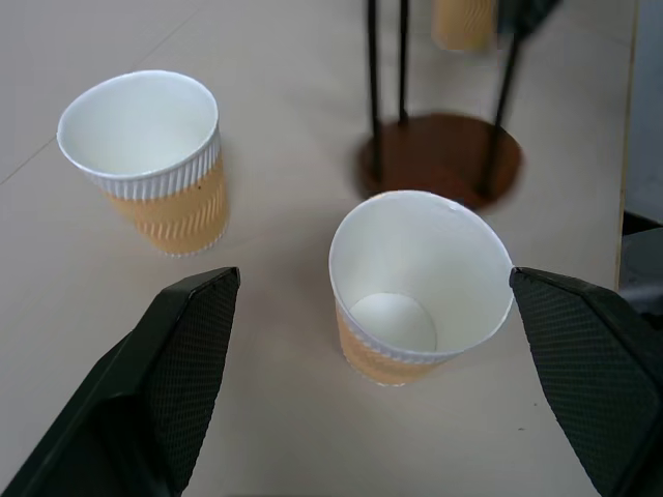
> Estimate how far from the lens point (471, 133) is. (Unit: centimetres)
30.7 cm.
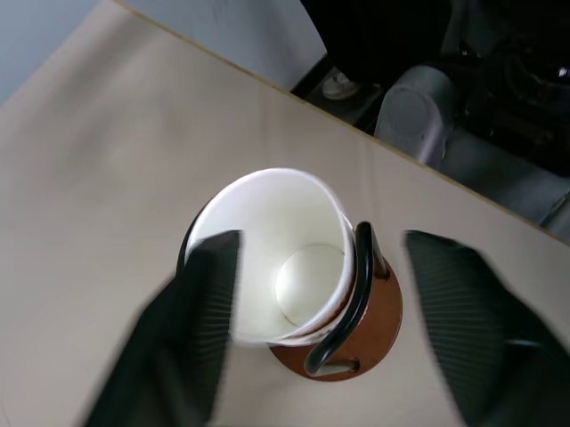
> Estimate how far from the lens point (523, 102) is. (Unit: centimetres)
31.6 cm.
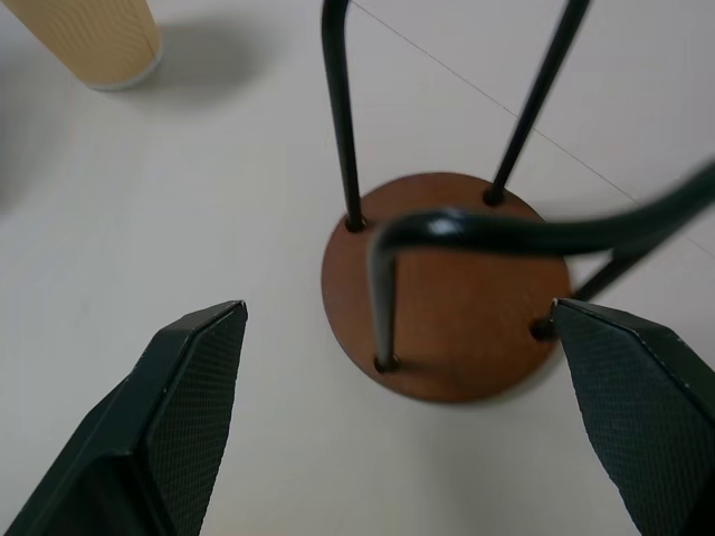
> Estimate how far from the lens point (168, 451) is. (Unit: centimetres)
6.2 cm.
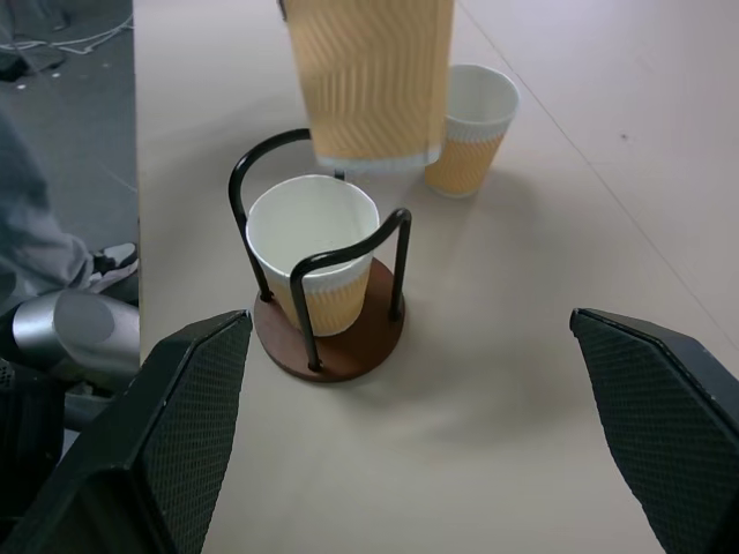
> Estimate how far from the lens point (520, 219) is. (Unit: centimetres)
38.3 cm.
